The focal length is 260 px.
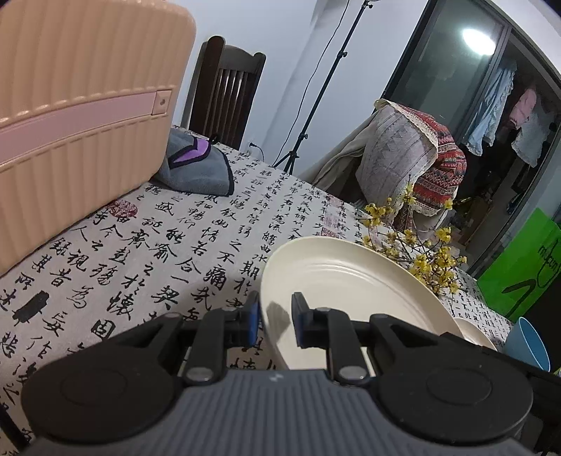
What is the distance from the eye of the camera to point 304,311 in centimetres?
11.3

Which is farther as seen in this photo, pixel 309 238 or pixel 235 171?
pixel 235 171

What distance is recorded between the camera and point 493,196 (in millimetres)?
2997

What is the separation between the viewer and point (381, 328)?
0.282ft

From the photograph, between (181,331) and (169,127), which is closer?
(181,331)

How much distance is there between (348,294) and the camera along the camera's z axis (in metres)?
0.22

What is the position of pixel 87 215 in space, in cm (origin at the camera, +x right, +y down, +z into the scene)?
(-22.5, -2.1, 25.1)

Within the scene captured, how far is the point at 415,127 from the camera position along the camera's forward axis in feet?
2.80

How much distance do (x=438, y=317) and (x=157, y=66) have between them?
0.38 metres

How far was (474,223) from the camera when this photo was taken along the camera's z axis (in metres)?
3.19

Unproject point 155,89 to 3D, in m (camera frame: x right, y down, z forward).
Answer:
(-0.133, -0.156, 0.233)

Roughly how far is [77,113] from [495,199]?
177.16 inches

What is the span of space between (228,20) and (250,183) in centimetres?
51.3

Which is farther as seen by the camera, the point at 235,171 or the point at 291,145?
the point at 291,145

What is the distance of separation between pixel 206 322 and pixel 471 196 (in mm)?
4316

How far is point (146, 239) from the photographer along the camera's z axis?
26.5cm

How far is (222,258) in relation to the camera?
0.968 feet
